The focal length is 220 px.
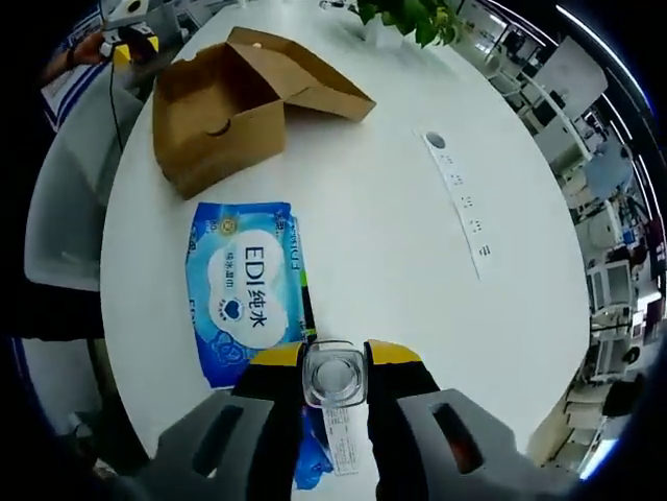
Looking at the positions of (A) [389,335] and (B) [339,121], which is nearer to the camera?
(A) [389,335]

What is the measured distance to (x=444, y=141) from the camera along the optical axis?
34.1cm

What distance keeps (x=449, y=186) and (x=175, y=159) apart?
0.377 m

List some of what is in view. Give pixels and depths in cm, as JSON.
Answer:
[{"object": "box", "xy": [219, 110], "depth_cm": 28.9}]

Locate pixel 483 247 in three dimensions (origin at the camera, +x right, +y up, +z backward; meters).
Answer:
(0.231, -0.001, -0.285)

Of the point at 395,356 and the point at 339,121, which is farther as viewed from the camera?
the point at 339,121

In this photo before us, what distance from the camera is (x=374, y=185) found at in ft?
0.935

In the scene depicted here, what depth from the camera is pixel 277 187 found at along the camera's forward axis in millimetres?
264

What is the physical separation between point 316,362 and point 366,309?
0.156 meters

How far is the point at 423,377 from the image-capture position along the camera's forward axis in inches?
2.72

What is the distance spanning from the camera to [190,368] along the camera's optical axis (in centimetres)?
18.6

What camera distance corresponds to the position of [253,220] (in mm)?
205

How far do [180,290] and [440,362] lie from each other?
332 millimetres

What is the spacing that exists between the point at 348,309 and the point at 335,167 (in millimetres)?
184

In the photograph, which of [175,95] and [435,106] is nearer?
[175,95]

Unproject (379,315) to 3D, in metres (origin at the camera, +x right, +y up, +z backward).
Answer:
(0.051, -0.078, -0.237)

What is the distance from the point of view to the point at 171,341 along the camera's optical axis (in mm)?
190

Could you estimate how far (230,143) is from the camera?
20.9 centimetres
